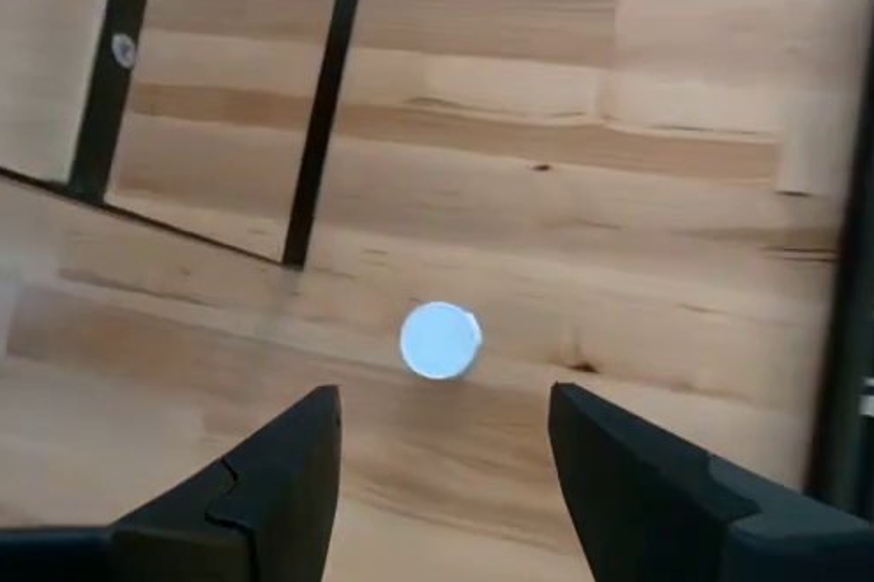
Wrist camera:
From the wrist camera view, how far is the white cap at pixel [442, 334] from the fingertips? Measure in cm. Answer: About 8.8 centimeters
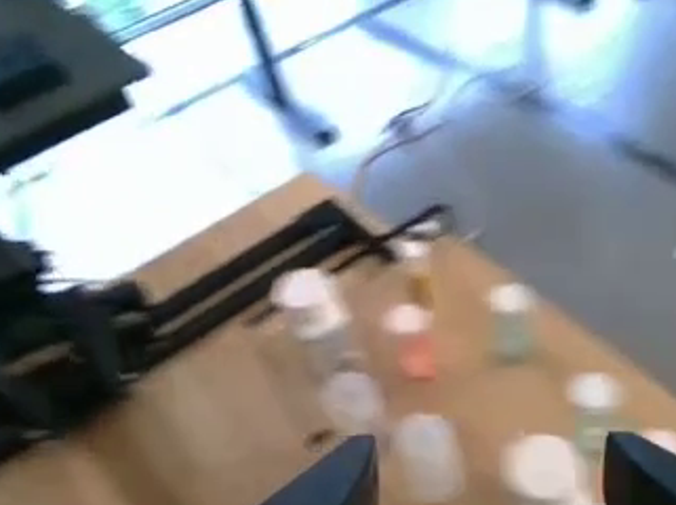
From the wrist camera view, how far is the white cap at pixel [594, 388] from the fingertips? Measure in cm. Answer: About 31.7 centimeters
